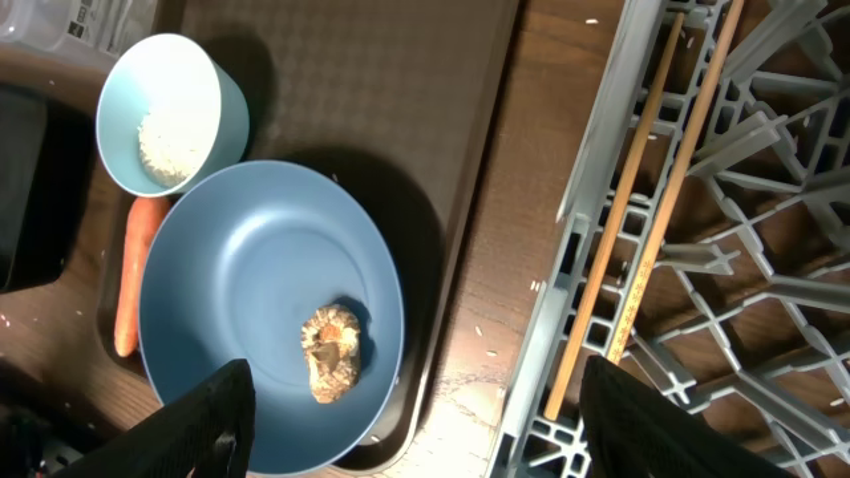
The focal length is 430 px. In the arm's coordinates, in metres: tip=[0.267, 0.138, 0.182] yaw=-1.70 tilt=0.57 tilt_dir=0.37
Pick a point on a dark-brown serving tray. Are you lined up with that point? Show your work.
Dark-brown serving tray: at (367, 75)
Spot straight below the gripper: (510, 310)
Offset right in the picture ≈ -0.099 m
Offset up in the picture ≈ 0.167 m
Picture right, in the arm's axes = (cos(yaw), sin(yaw)) = (cos(-1.70), sin(-1.70)) = (-0.129, -0.992)
Picture up, in the arm's axes = (-sin(yaw), cos(yaw)) = (0.992, -0.129)
Move = offset right · picture right + offset up · picture up = -0.099 · (-0.129, -0.992) + 0.167 · (0.992, -0.129) = (0.178, 0.077) m
Goal = tip + move = (0.267, 0.138) + (0.178, 0.077) = (0.445, 0.215) m
Length of the move = √(0.178² + 0.077²) = 0.194 m
Lined up (within 0.02 m)? 0.194 ≥ 0.02, so no
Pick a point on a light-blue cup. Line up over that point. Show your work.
Light-blue cup: at (166, 77)
Spot straight below the gripper: (510, 310)
Offset right in the picture ≈ -0.262 m
Offset up in the picture ≈ 0.177 m
Picture right, in the arm's axes = (cos(yaw), sin(yaw)) = (cos(-1.70), sin(-1.70)) = (-0.129, -0.992)
Picture up, in the arm's axes = (-sin(yaw), cos(yaw)) = (0.992, -0.129)
Move = offset right · picture right + offset up · picture up = -0.262 · (-0.129, -0.992) + 0.177 · (0.992, -0.129) = (0.209, 0.237) m
Goal = tip + move = (0.267, 0.138) + (0.209, 0.237) = (0.476, 0.375) m
Length of the move = √(0.209² + 0.237²) = 0.316 m
Lined up before moving (within 0.02 m)? 0.316 ≥ 0.02, so no
